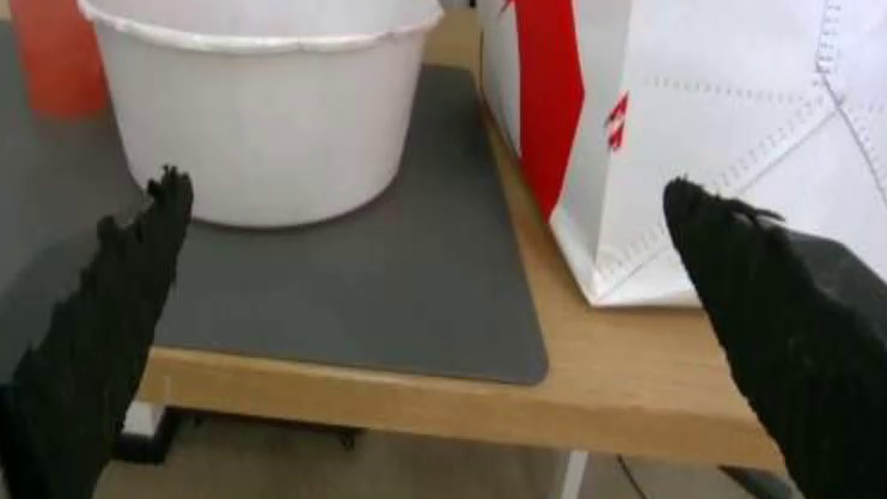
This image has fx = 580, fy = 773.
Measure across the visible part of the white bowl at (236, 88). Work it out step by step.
Real size ≈ 17.7 cm
Edges: (110, 88), (414, 88)
Apparent size = 414 − 110 = 304 px
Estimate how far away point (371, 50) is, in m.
0.313
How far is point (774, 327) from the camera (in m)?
0.097
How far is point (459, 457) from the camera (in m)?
1.250
